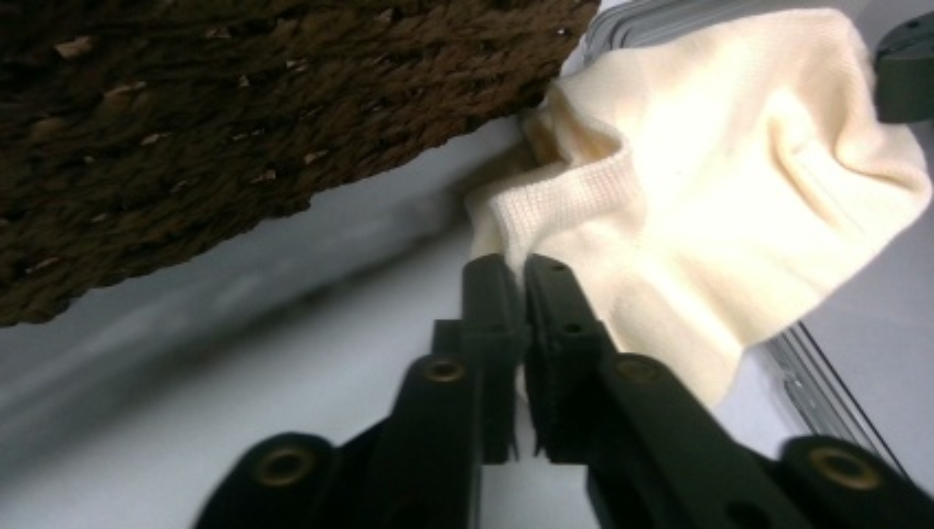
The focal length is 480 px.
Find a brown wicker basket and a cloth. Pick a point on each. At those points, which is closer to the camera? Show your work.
Brown wicker basket: pixel (197, 109), depth: about 7.6 cm
Cloth: pixel (725, 186), depth: about 12.2 cm
Compare the depths: 7.6 < 12.2
Closer to the camera: brown wicker basket
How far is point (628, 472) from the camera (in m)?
0.059
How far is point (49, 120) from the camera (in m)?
0.064
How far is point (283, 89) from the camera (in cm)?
8.2
